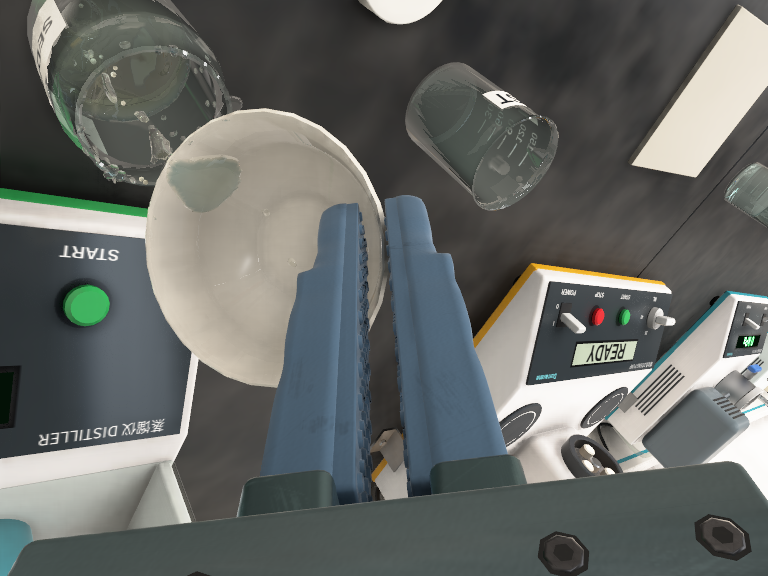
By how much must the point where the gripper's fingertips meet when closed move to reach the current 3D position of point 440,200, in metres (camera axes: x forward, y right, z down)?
(0.270, 0.046, -0.049)

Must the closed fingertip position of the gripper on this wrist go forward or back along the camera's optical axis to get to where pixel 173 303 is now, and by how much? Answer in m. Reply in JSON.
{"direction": "forward", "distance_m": 0.020}

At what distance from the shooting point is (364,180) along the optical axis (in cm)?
15.6

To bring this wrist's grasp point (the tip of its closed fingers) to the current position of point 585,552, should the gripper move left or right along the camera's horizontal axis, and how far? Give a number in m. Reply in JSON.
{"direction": "right", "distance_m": 0.022}

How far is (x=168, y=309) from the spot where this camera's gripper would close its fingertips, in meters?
0.07

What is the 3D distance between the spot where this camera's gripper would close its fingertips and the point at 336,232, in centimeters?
2.4

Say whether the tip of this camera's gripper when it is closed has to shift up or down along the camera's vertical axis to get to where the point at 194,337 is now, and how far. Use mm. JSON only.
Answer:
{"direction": "down", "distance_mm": 35}

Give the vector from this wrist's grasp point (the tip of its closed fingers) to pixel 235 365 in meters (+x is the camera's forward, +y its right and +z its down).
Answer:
(0.015, -0.045, 0.043)

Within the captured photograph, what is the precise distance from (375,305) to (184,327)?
69mm

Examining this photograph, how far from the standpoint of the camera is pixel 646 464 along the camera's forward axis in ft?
4.02

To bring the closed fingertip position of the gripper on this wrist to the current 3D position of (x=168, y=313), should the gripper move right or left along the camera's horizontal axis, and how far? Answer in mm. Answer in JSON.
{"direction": "left", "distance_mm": 68}

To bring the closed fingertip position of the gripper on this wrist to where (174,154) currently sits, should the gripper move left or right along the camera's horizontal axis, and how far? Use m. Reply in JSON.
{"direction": "left", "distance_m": 0.062}

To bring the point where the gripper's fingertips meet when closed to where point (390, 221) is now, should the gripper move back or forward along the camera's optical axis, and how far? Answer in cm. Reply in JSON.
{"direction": "back", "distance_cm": 1.9}

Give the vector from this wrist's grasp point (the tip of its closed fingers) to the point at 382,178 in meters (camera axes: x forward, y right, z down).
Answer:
(0.221, 0.002, -0.057)

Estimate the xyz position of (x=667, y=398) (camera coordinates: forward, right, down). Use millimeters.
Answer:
(1070, 537, 209)

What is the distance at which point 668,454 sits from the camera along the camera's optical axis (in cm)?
107.4

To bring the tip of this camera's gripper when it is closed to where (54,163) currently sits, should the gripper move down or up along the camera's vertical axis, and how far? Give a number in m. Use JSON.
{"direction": "up", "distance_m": 0.041}

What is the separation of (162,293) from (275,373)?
0.153 feet

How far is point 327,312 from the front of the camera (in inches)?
4.48

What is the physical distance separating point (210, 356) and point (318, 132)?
8.0 cm
